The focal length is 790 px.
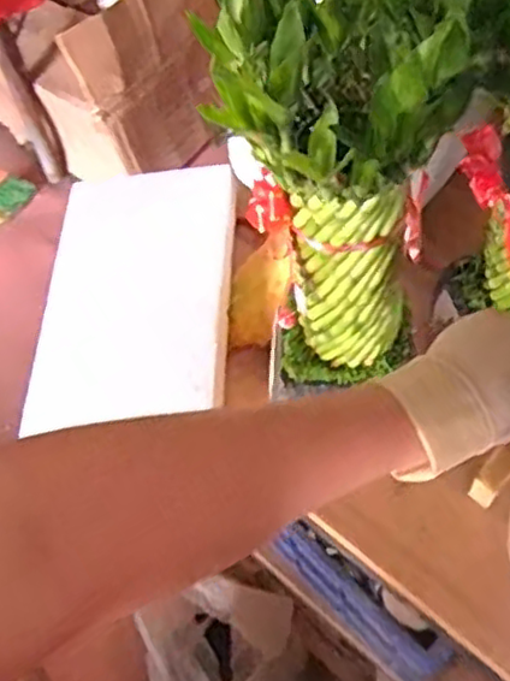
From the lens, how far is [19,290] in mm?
2040

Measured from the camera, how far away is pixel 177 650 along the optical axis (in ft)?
4.393

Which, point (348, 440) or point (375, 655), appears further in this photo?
point (375, 655)

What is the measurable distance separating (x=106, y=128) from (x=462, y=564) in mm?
1429

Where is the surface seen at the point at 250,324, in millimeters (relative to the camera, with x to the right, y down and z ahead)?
(-3, -19, 796)

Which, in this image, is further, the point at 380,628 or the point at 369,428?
the point at 380,628

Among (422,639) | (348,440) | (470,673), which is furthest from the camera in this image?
(470,673)

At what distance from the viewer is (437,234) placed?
2.815ft

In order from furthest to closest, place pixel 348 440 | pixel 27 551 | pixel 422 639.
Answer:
pixel 422 639 → pixel 348 440 → pixel 27 551

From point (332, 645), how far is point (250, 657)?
0.498 feet

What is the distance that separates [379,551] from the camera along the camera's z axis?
2.318 feet

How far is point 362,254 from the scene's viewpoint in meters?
0.529

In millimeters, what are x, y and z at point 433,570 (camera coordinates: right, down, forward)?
(152, 191, 689)

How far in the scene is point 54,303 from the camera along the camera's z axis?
879 mm

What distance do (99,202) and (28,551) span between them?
58.2 cm

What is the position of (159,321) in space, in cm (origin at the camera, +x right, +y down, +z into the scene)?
(-10.7, -2.4, 89.9)

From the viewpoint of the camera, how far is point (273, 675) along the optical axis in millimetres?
1256

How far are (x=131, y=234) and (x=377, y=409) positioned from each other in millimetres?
516

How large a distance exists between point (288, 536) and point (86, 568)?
63.8 cm

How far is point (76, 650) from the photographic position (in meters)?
1.437

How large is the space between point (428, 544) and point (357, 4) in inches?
17.86

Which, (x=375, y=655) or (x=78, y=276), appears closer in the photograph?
(x=78, y=276)

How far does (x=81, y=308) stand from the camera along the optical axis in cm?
89.0
